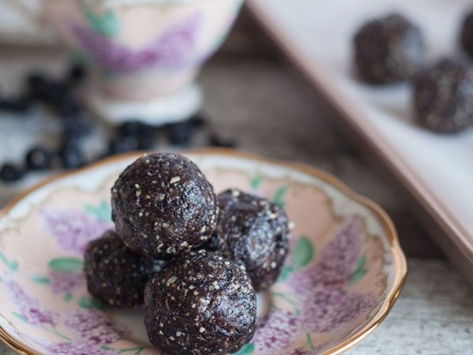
how far away is the teacup pedestal base @ (148, 107) from the camera in this shot
Use inches.
18.5 in
Please compute the straight-line distance between the chocolate energy ball @ (163, 205) and the teacup pedestal base @ (148, 107). Use inches.
5.3 in
Depth check: is pixel (188, 100) in front of pixel (157, 285) from the camera's point of view? Reply YES or NO.
NO
Between pixel (276, 173) and pixel (157, 285), what's the distance? Use inches.
3.0 in
I need to know: is pixel (276, 173) nearer the camera than the chocolate energy ball @ (163, 205) is? Reply YES or NO.
NO
How far does the camera sit from pixel (442, 236)? Use inches.
14.9 in
